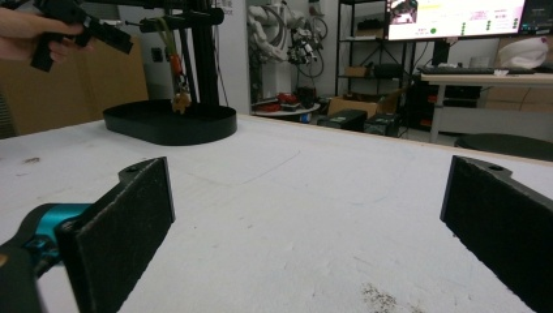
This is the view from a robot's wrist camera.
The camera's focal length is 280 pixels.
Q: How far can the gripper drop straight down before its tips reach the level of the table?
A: 0.086 m.
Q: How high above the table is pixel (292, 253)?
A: 0.000 m.
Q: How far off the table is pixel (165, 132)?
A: 0.023 m.
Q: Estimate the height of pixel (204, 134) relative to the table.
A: 0.015 m.
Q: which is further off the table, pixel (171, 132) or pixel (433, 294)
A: Pixel (171, 132).
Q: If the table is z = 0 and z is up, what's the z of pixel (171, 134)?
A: 0.019 m.
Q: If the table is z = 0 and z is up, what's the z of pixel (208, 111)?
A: 0.021 m.
